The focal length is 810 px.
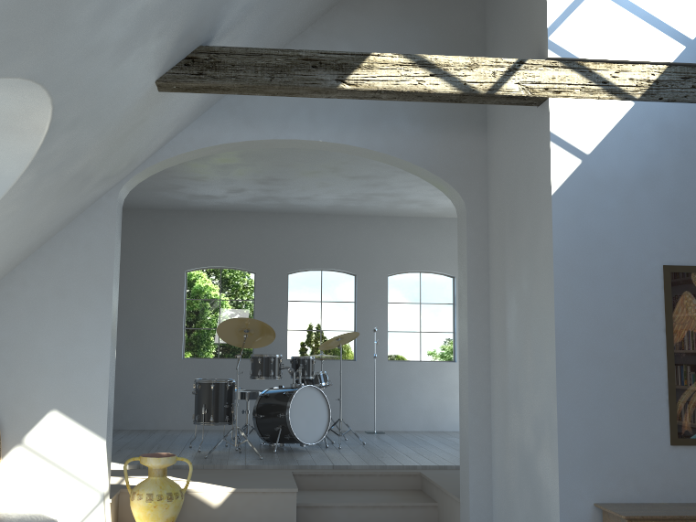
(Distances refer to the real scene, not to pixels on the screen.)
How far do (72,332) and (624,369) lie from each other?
12.0ft

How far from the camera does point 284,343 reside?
10958 mm

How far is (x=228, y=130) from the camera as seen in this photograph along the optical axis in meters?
5.96

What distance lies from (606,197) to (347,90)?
5.51 ft

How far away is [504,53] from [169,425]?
699cm

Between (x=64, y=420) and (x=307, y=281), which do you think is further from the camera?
(x=307, y=281)

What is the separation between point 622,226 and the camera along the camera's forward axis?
4.90 m

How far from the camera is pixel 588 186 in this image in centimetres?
490

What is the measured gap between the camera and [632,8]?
506cm

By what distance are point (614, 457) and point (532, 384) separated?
25.5 inches

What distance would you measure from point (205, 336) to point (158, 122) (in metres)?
5.98

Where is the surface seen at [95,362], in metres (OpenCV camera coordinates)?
(-1.78, 0.71, 5.65)

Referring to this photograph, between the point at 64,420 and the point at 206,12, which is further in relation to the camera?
the point at 64,420

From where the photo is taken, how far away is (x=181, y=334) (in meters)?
10.8

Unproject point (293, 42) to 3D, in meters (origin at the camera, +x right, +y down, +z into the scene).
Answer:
(-0.42, -1.65, 6.09)

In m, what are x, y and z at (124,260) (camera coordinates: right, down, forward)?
(-3.01, -0.01, 10.82)

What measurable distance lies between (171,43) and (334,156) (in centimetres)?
365

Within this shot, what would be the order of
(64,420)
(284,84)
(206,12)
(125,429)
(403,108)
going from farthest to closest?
(125,429), (403,108), (64,420), (284,84), (206,12)

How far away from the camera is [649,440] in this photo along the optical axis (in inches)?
188

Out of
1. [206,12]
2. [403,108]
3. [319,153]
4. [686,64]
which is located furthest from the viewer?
[319,153]

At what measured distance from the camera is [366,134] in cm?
608

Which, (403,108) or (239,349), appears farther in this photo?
(239,349)

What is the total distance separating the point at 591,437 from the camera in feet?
15.5
